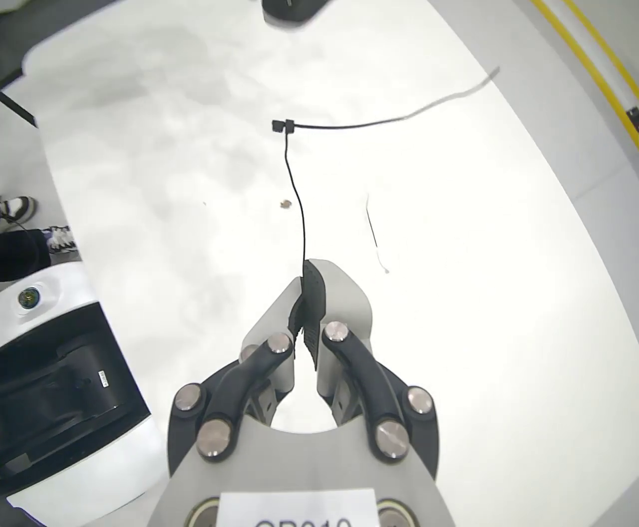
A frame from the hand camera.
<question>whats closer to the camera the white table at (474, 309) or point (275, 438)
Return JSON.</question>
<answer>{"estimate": "point (275, 438)"}</answer>
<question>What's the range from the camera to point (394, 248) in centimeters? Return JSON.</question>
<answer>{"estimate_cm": 29.3}</answer>
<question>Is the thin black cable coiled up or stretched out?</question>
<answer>Stretched out, with a bend</answer>
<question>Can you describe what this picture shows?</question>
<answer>A grey and black gripper reaches over a white table, with its jaws at a thin black cable that has a small black connector piece, while a person's shoes and a white and black machine are visible at the left.</answer>
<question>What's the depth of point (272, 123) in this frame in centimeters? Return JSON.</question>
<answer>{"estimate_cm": 30.4}</answer>
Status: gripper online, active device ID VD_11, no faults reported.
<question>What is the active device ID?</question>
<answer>VD_11</answer>
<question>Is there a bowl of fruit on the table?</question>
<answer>No, there isn't</answer>
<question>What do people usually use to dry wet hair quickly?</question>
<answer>A hair dryer</answer>
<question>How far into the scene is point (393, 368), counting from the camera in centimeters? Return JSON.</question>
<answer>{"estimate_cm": 27.2}</answer>
